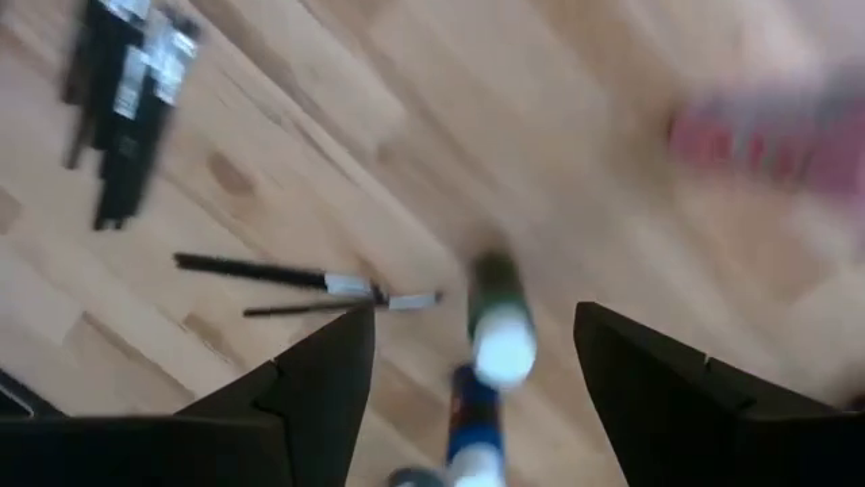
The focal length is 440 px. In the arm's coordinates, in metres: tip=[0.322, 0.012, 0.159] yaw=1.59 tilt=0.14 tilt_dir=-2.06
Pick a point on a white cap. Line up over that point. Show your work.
White cap: at (506, 345)
Going straight down, the gripper lands at: (493, 196)
Error right in the picture ~ 0.009 m
Error up in the picture ~ -0.048 m
Picture right, in the arm's axes = (cos(yaw), sin(yaw)) = (cos(1.59), sin(1.59)) = (-0.019, 1.000)
Picture up, in the arm's axes = (-sin(yaw), cos(yaw)) = (-1.000, -0.019)
Move = error right * picture right + error up * picture up = 0.009 * (-0.019, 1.000) + (-0.048) * (-1.000, -0.019) = (0.048, 0.010) m
New position = tip + move = (0.322, 0.012) + (0.048, 0.010) = (0.370, 0.022) m
Length of the move = sqrt(0.048**2 + 0.010**2) = 0.049 m
Lined up before moving (within 0.02 m)? 0.049 >= 0.02, so no
